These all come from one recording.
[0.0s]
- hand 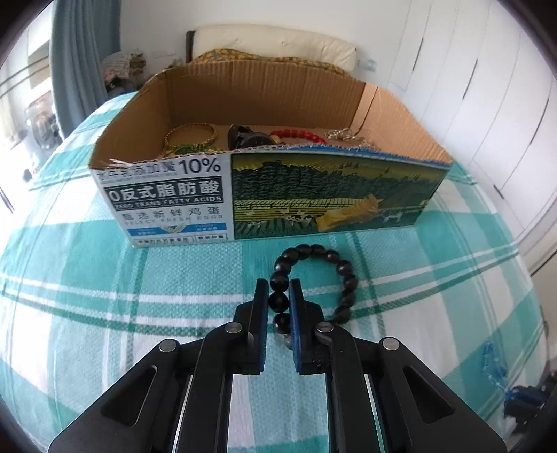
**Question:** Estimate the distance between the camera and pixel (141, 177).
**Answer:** Close to 0.098 m.

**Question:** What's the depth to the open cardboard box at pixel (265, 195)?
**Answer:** Around 0.129 m.

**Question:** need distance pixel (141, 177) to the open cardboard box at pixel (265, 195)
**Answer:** About 0.074 m apart.

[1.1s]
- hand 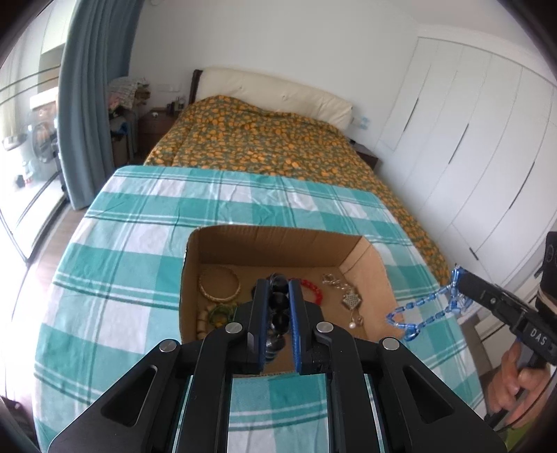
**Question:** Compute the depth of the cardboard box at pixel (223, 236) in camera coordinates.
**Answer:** 0.306 m from the camera.

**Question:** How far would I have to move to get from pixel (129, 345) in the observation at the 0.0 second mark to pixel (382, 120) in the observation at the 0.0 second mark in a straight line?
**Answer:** roughly 0.355 m

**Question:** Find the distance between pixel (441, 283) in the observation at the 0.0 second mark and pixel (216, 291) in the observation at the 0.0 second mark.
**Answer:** Looks like 0.203 m.

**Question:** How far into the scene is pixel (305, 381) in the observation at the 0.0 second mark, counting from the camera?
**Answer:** 0.107 m.

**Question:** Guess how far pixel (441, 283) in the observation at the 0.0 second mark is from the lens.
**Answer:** Maybe 0.159 m.

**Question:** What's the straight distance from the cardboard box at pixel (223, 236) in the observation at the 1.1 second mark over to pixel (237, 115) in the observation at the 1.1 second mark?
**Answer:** Estimated: 1.714 m.

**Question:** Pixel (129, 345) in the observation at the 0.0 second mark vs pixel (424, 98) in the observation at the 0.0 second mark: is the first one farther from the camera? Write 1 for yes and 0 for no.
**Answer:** 0

